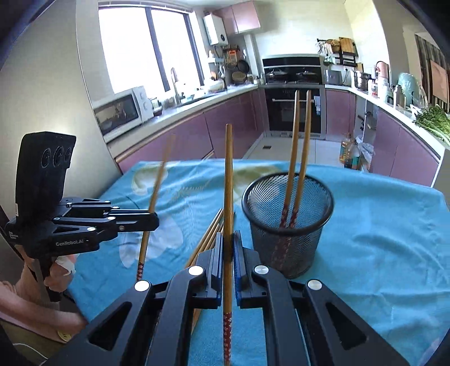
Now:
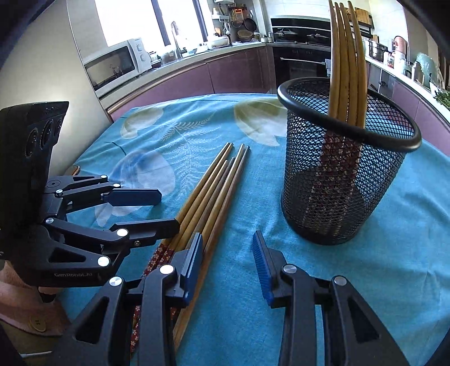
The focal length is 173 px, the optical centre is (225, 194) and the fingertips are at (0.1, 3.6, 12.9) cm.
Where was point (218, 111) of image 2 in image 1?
[213, 178]
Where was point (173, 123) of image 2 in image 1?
[178, 187]
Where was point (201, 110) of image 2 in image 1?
[199, 176]
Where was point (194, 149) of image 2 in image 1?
[195, 213]
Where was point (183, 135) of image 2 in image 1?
[186, 199]
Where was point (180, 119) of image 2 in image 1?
[183, 184]
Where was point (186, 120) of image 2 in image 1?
[188, 185]
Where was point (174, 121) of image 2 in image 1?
[178, 185]
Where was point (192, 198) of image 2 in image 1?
[196, 251]
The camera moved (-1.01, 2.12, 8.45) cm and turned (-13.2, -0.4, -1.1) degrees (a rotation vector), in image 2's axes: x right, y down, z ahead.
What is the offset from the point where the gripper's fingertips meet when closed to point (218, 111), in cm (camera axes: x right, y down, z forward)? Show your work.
Same point in image 1: (213, 178)
Lens distortion: too large to triangulate
Depth by eye: about 26.5 cm
Right of the camera: about -1.1 cm
Down from the camera: about -13.9 cm
Offset = (right, down, depth) - fingertips = (-1.1, -13.9, 26.5) - (0.1, 3.6, 12.9) = (-1.2, -17.5, 13.6) cm
Between the fingers? no
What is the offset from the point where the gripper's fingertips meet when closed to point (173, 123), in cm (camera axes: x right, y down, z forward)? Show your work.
Same point in image 1: (178, 187)
Lens distortion: too large to triangulate
Depth by eye: about 27.5 cm
Right of the camera: about -9.1 cm
Down from the camera: about -12.5 cm
Offset = (right, down, depth) - fingertips = (-9.1, -12.5, 27.5) - (0.1, 3.6, 12.9) = (-9.2, -16.1, 14.6) cm
Between the fingers? no
